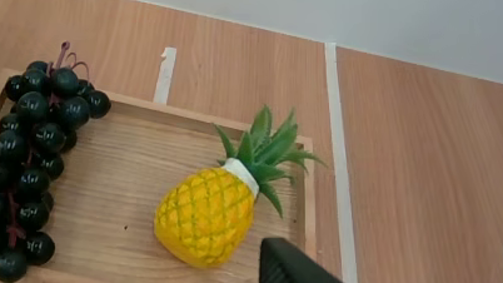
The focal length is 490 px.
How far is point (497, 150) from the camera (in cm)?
46.8
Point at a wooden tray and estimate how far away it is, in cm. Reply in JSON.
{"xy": [130, 154], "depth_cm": 38.5}
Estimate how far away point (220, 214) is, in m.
0.30
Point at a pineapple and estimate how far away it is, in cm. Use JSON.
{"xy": [203, 219], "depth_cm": 29.9}
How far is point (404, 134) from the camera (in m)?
0.46
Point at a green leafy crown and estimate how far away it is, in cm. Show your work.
Pixel: (260, 150)
Endpoints: (247, 170), (296, 125)
Size in pixels = √((296 − 247)² + (170 − 125)²) = 67 px
Real size ≈ 4.5 cm
Distance = focal length × real size ÷ size in pixels = 490 × 4.5 ÷ 67 = 32.9 cm
